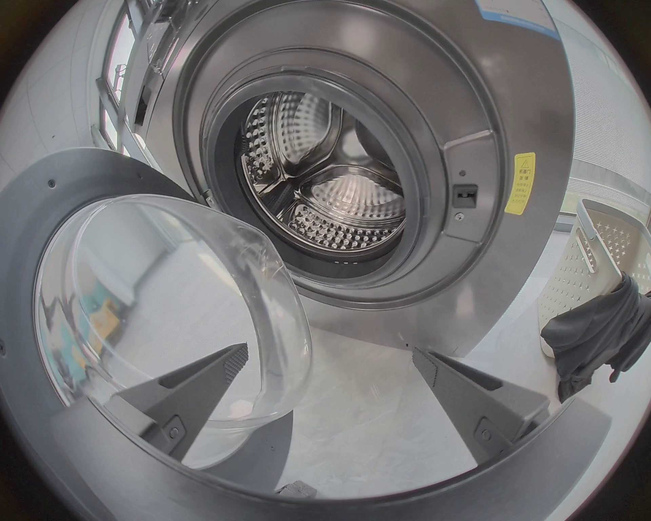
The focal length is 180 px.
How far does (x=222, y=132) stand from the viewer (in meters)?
0.167

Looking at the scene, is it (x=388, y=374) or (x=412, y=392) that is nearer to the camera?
(x=412, y=392)

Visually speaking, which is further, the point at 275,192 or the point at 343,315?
the point at 275,192

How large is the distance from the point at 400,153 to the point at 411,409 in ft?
1.727

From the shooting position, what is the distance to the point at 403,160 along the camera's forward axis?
0.123 m

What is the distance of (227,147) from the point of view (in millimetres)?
200

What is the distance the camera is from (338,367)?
483 millimetres

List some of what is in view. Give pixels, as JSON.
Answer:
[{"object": "white perforated plastic laundry basket", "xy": [596, 251]}]

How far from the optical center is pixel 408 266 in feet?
0.684

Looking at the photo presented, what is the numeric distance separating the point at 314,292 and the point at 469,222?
1.042ft

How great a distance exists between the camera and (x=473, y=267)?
161mm

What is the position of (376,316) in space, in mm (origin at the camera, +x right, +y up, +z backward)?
(101, -113, -338)

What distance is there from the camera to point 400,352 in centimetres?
44.7

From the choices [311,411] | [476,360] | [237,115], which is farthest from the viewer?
[311,411]

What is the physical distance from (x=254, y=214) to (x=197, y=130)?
18.3 centimetres

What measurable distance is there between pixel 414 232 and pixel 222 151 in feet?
0.874

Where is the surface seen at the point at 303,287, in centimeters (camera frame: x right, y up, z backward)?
(-5.0, -6.1, -39.4)

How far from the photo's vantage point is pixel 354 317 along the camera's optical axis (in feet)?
1.253
